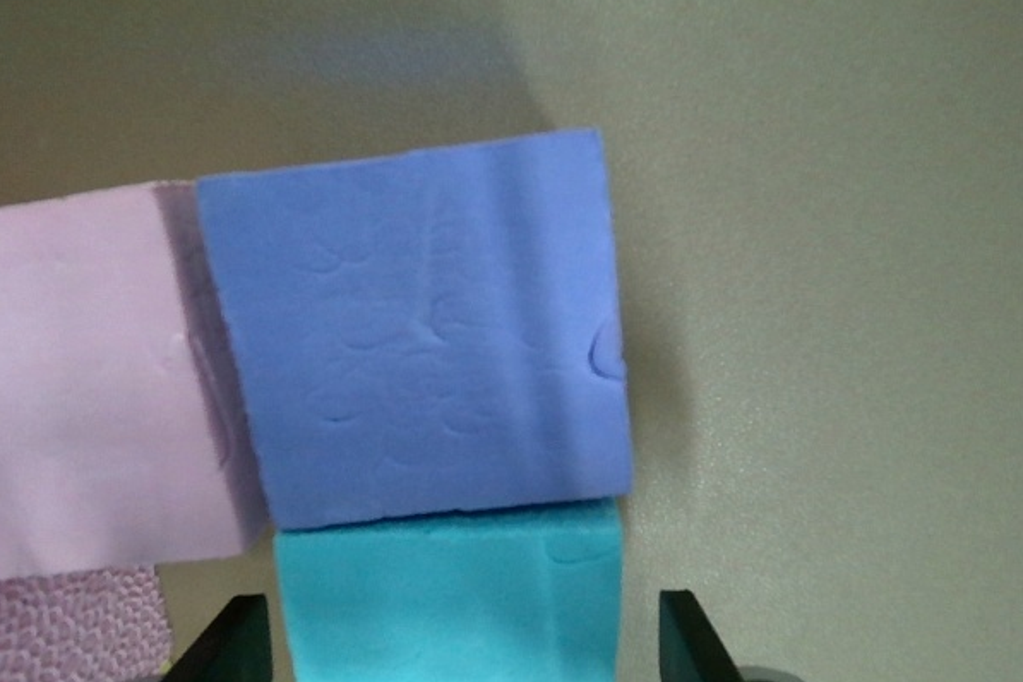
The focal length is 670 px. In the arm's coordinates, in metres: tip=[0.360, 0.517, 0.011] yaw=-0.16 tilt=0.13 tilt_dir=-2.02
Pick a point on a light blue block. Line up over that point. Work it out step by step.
Light blue block: pixel (454, 638)
Going straight down, the gripper lands at: (465, 600)
Offset right in the image ≈ 0.004 m
Offset up in the image ≈ 0.026 m, after correcting for the viewing angle (in raw pixels, the point is below the landing spot)
Image right, in the arm's axes = (cos(yaw), sin(yaw)) = (cos(-0.16), sin(-0.16)) = (0.987, -0.159)
Image up, in the arm's axes = (-sin(yaw), cos(yaw)) = (0.159, 0.987)
Move = offset right × image right + offset up × image up = 0.004 × (0.987, -0.159) + 0.026 × (0.159, 0.987) = (0.008, 0.025) m
Target = tip + move = (0.360, 0.517) + (0.008, 0.025) = (0.368, 0.542) m
Distance to move = √(0.008² + 0.025²) = 0.026 m
Lined up to begin with (within 0.02 m)? 0.026 ≥ 0.02, so no
